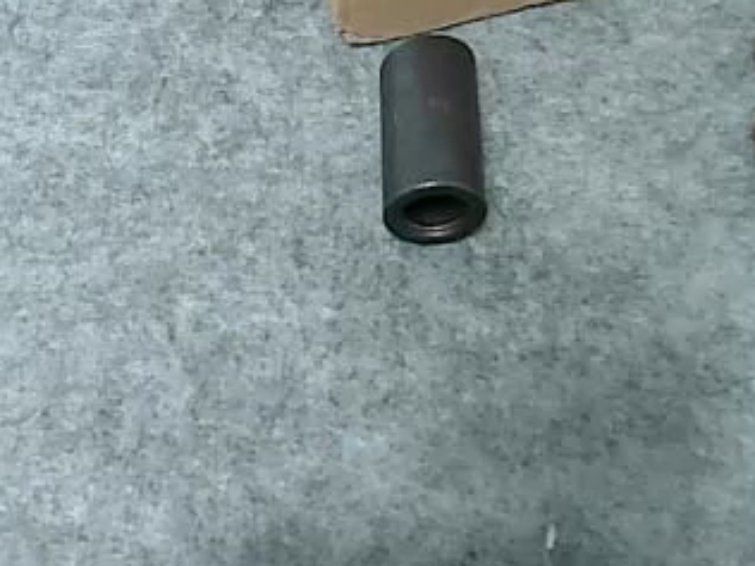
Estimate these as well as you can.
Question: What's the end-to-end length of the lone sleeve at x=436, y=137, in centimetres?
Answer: 3.8 cm

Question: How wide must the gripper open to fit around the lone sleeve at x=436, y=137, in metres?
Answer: 0.018 m

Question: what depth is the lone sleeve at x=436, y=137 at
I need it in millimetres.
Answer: 190 mm

